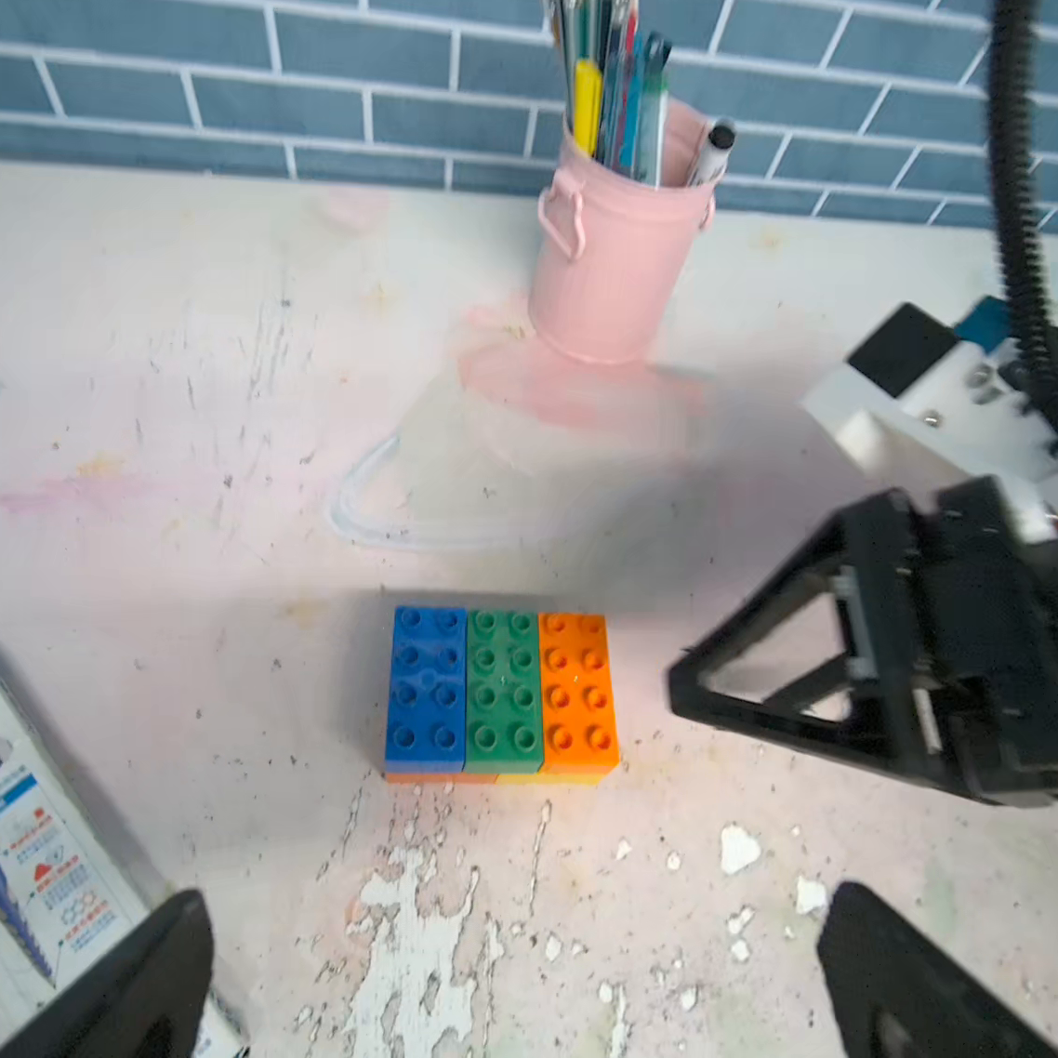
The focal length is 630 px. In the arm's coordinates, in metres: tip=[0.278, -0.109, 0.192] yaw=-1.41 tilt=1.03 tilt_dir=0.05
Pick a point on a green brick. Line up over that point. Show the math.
Green brick: pixel (503, 715)
Spot straight below the gripper: (437, 929)
Offset right in the picture ~ 0.021 m
Offset up in the picture ~ 0.072 m
Picture right, in the arm's axes = (cos(yaw), sin(yaw)) = (cos(-1.41), sin(-1.41)) = (0.160, -0.987)
Picture up, in the arm's axes = (-sin(yaw), cos(yaw)) = (0.987, 0.160)
Move = offset right * picture right + offset up * picture up = 0.021 * (0.160, -0.987) + 0.072 * (0.987, 0.160) = (0.074, -0.009) m
Target = tip + move = (0.278, -0.109) + (0.074, -0.009) = (0.352, -0.118) m
Distance to move = sqrt(0.074**2 + (-0.009)**2) = 0.075 m
Lined up before the move (within 0.02 m)? 0.075 >= 0.02, so no
